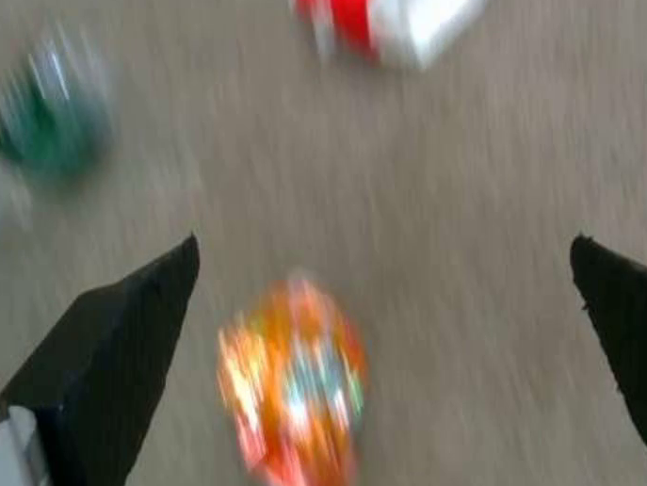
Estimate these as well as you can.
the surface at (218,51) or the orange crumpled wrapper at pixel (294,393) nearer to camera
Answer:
The orange crumpled wrapper at pixel (294,393).
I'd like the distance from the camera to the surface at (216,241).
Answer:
34.7 cm.
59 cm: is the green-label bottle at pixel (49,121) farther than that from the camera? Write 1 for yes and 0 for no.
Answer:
0
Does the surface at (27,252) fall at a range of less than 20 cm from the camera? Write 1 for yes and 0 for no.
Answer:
0
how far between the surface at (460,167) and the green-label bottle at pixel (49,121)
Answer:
30.7 cm.
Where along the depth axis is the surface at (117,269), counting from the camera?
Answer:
36.3 cm.
